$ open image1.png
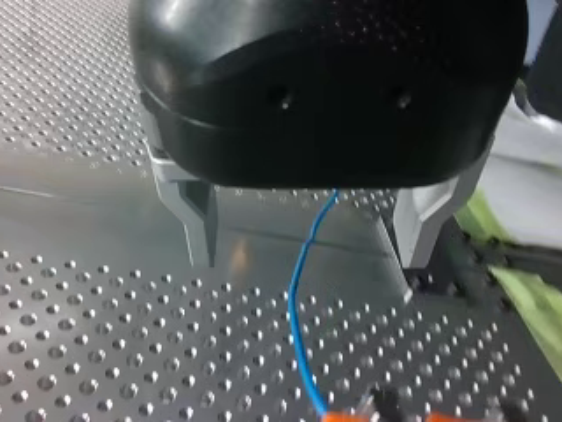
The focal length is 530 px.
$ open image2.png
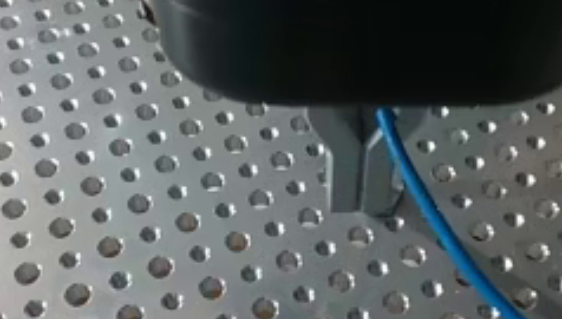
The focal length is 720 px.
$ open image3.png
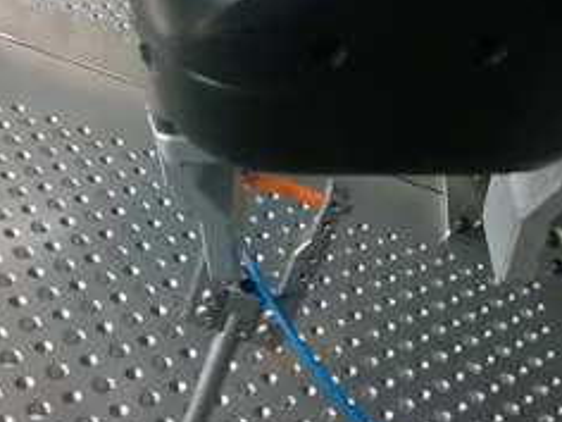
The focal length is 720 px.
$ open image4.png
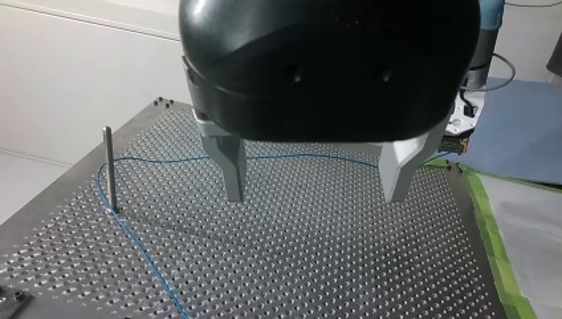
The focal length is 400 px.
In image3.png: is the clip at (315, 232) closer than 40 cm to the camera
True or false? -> True
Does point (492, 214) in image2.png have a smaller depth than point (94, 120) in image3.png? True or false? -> True
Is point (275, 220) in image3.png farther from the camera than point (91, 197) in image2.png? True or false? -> True
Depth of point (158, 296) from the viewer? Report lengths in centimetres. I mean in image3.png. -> Around 36.2 cm
